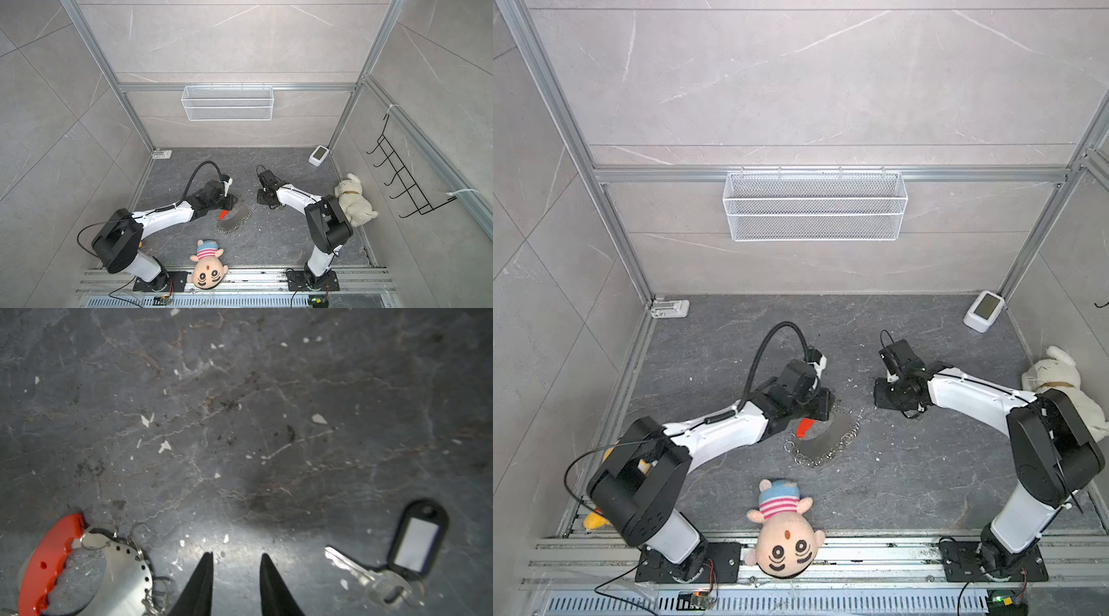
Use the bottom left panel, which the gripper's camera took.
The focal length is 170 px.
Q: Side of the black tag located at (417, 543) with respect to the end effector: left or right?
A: My answer: right.
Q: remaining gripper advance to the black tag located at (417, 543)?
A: The black tag located at (417, 543) is 1.1cm ahead.
